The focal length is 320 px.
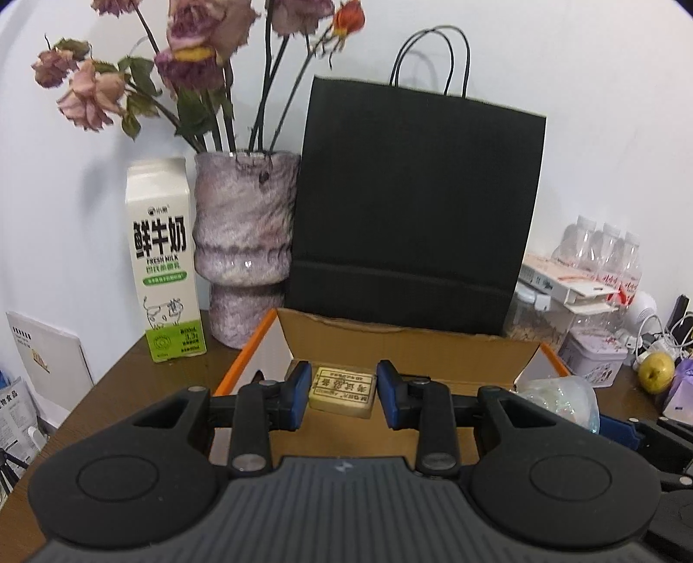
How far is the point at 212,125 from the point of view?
0.950ft

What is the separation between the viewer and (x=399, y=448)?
0.910 ft

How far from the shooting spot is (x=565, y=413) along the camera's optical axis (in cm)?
13.0

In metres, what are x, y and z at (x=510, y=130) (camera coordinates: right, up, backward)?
(0.169, 0.161, -0.270)

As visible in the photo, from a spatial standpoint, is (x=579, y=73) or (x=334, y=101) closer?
(x=334, y=101)

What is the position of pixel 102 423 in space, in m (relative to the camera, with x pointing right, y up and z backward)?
(-0.244, -0.136, -0.236)

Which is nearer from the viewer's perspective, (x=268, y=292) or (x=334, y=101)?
(x=334, y=101)

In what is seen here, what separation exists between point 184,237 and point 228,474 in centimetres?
30.8

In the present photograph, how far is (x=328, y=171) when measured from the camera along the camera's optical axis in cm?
31.2

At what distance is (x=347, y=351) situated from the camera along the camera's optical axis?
366mm

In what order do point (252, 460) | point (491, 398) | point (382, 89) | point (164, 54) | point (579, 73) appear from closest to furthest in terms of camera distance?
point (252, 460) → point (491, 398) → point (164, 54) → point (382, 89) → point (579, 73)

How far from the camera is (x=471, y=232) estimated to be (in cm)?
31.8

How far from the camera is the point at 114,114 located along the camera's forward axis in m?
0.22

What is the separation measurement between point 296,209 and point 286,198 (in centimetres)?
2.0

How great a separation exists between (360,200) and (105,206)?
0.46 m

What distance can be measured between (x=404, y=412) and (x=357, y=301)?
0.26 metres

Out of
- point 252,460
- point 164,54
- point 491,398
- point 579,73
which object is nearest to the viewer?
point 252,460

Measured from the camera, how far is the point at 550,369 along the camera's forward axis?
0.31 meters

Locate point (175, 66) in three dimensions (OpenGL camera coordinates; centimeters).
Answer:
(-13.8, 18.1, -19.0)

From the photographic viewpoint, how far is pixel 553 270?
35.9 cm

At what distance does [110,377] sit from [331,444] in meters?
0.27

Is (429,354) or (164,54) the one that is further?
(429,354)

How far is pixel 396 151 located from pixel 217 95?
0.606 feet
